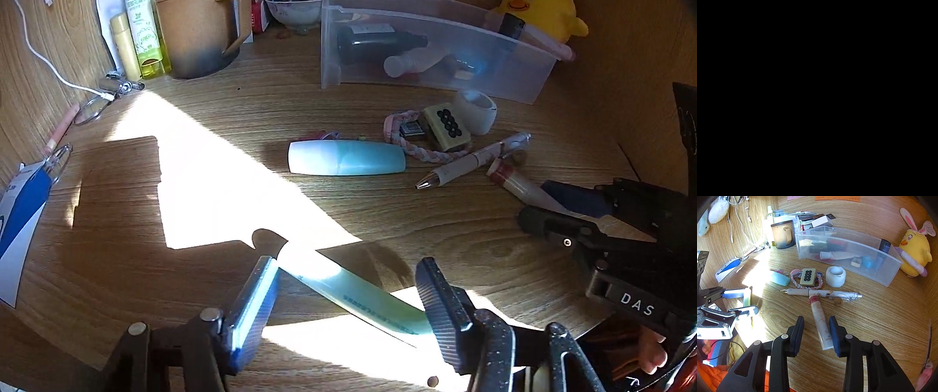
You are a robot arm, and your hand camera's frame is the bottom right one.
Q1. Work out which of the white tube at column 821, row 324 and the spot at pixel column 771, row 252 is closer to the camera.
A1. The white tube at column 821, row 324.

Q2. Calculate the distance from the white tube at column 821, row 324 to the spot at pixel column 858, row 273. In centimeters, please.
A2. 15.3 centimeters.

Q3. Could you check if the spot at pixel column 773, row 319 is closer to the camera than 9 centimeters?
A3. No.

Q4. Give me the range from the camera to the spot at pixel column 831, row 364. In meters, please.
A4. 0.091 meters.

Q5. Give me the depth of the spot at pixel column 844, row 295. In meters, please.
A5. 0.149 meters.

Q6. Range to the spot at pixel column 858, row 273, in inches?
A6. 7.8 inches.

